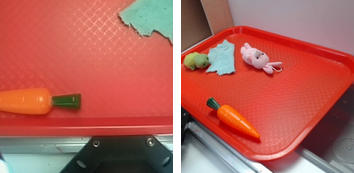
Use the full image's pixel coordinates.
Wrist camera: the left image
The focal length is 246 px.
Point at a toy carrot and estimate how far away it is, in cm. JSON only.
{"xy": [24, 102], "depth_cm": 26.3}
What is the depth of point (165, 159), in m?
0.262
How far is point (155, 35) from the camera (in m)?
0.290
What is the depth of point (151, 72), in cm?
28.8
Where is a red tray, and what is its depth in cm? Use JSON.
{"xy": [102, 124], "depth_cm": 27.5}
